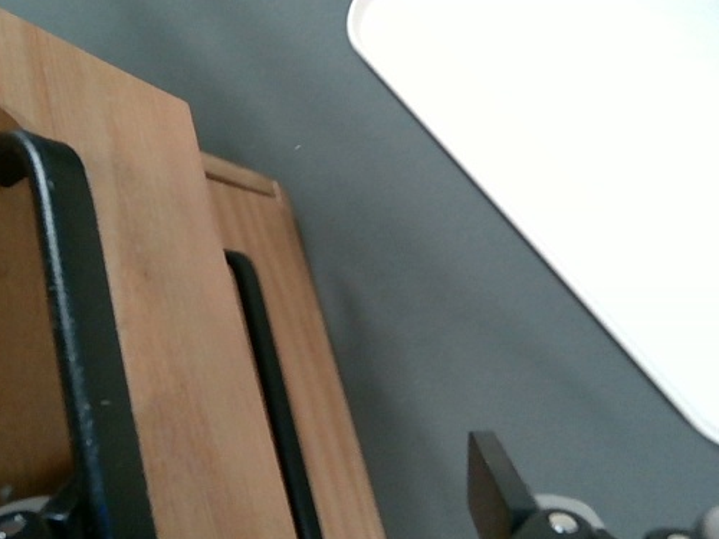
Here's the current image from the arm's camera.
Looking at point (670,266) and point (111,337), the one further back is point (670,266).
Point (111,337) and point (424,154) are 11.3 in apart.
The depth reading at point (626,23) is 13.2 in.
